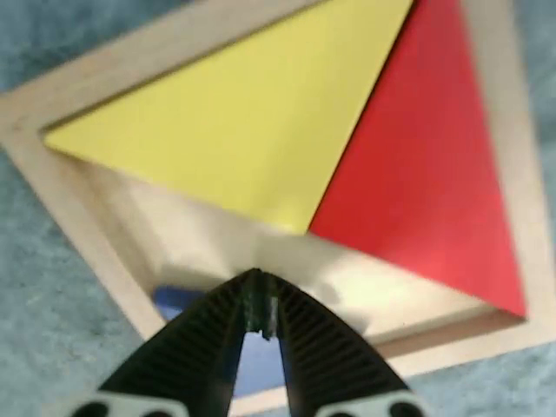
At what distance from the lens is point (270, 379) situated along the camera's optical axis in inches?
5.12

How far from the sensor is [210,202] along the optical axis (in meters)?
0.100

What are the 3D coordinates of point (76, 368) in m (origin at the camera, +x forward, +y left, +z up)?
(0.142, 0.077, -0.058)

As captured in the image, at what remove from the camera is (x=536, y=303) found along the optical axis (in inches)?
4.41

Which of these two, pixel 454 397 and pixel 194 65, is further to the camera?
pixel 454 397

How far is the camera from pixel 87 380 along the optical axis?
0.145 meters

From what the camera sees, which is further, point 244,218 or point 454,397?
point 454,397

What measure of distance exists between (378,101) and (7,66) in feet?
0.303

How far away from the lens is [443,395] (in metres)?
0.140

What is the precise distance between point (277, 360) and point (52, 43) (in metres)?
0.108

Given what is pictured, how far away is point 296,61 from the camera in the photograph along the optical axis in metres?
0.087

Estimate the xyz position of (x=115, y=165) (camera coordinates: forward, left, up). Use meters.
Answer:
(0.097, 0.043, 0.011)

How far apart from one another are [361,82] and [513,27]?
3.3 centimetres

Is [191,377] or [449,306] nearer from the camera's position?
[191,377]

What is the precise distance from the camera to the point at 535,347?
13.0cm

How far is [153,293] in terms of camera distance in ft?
0.390
